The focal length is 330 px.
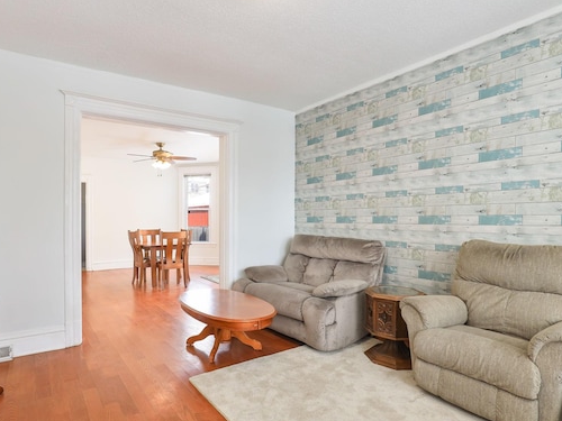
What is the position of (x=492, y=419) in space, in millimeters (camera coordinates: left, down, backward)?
(-1166, 1162, -1935)

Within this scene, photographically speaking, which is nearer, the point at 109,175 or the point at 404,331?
the point at 404,331

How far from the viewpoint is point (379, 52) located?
298 cm

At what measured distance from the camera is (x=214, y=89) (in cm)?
365

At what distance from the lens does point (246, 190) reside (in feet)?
13.5

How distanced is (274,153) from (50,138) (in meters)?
2.52

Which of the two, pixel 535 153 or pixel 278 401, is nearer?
pixel 278 401

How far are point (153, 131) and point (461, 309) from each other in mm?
4638

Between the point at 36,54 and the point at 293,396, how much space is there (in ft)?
11.1

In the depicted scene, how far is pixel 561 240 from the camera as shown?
7.97 ft

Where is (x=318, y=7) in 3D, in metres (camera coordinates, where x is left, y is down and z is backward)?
(-0.24, -1.35, -2.28)

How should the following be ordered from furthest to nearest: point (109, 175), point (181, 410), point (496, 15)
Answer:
1. point (109, 175)
2. point (496, 15)
3. point (181, 410)

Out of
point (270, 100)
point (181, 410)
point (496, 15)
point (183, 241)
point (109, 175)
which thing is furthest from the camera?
point (109, 175)

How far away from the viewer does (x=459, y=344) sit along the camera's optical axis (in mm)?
2070

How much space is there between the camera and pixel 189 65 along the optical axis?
3039mm

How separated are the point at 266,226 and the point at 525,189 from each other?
103 inches

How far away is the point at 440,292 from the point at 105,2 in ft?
11.2

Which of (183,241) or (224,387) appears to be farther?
(183,241)

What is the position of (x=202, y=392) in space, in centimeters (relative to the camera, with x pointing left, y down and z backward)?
(52, 121, -215)

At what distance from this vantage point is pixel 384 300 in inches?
109

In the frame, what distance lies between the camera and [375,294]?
9.23 ft

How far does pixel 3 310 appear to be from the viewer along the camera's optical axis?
258 centimetres

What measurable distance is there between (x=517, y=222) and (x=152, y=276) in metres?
4.87
